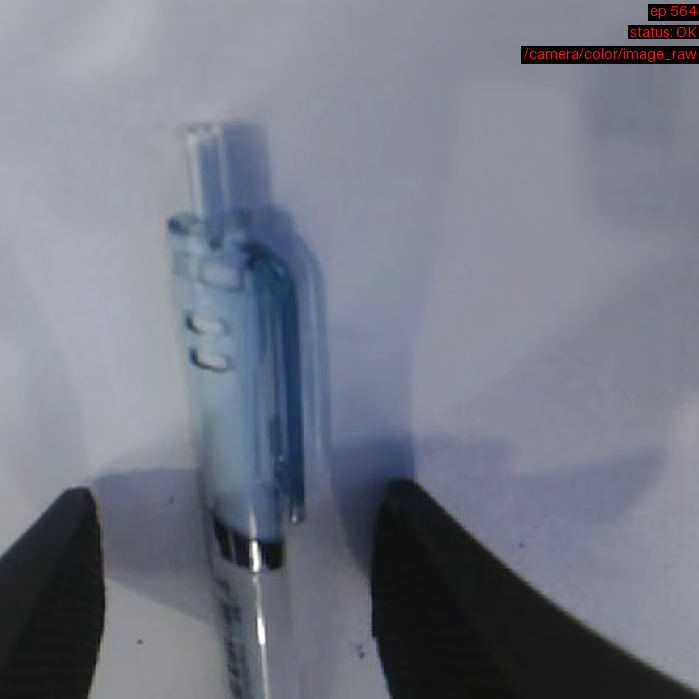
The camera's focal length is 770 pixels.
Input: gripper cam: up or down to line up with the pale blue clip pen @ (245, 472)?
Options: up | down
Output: up
